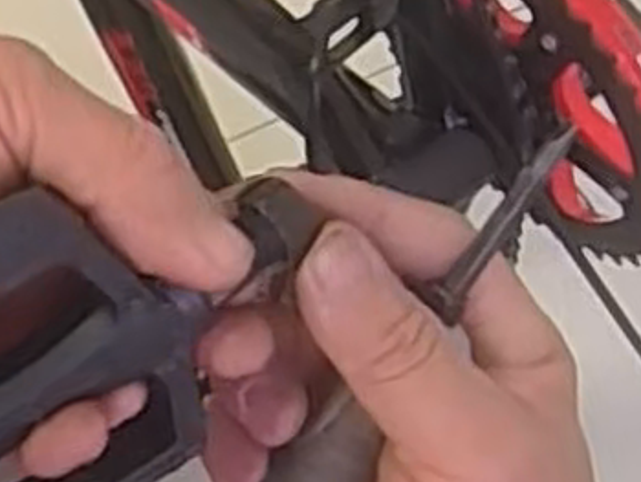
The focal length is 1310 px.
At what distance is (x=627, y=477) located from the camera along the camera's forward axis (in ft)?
2.946

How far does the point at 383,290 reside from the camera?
29.9cm

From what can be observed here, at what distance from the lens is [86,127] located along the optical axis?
27.4cm

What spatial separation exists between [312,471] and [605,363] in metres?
0.637

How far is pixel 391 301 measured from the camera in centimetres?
29.9

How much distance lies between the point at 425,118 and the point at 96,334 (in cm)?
20.1

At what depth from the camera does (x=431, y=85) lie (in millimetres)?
447

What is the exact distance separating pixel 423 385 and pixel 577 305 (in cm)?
67.4

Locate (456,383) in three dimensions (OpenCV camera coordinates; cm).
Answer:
(3.1, 3.2, 29.9)

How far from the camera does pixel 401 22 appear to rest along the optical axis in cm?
43.5

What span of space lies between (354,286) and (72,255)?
6.5 centimetres

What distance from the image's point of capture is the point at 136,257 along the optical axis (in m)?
0.279

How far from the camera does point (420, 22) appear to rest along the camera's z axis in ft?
1.421

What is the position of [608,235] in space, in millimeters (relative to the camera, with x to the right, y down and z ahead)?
(108, -2, 481)

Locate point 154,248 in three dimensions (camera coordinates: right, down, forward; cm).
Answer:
(-3.4, 0.1, 27.9)

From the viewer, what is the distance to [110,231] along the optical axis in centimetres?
27.7

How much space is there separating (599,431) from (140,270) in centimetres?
69.0

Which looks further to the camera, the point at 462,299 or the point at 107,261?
the point at 462,299

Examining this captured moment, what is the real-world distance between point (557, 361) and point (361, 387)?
0.196ft
